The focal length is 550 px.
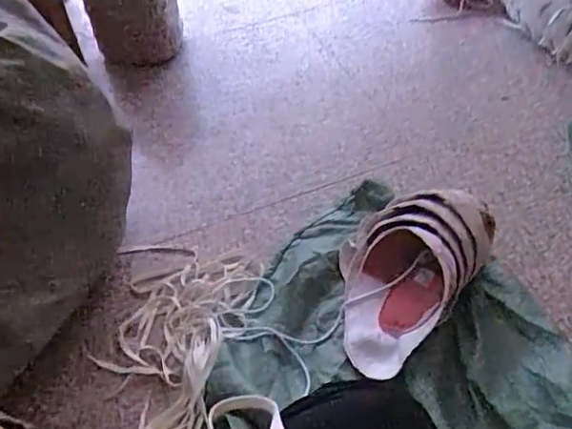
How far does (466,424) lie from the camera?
67.7 cm

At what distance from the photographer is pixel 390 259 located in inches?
31.42

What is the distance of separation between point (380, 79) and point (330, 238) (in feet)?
1.31

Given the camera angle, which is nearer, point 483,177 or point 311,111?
point 483,177

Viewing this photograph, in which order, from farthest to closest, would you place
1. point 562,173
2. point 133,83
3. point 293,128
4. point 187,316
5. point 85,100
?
point 133,83 → point 293,128 → point 562,173 → point 187,316 → point 85,100

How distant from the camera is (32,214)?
751 millimetres

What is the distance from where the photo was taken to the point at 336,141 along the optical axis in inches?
40.05

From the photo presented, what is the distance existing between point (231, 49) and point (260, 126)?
223 mm

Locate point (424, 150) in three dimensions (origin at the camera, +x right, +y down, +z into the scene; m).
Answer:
(0.245, -0.113, 0.977)

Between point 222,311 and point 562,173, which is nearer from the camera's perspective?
point 222,311

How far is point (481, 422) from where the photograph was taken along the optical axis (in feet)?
2.24

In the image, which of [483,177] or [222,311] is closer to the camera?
[222,311]

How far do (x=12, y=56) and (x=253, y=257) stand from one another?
46.2 cm

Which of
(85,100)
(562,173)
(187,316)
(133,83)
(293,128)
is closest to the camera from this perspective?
(85,100)

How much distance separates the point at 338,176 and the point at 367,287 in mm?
235

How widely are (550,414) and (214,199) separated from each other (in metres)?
0.59

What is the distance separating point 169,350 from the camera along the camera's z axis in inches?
31.37

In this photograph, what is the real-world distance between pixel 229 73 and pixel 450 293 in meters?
0.64

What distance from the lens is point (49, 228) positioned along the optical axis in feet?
2.57

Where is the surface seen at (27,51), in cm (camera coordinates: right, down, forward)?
(-26.5, -16.7, 56.7)

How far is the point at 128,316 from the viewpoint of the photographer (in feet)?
2.75

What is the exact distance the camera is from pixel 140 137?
108.3cm

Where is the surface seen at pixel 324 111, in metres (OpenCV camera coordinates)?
(0.073, -0.197, 1.053)
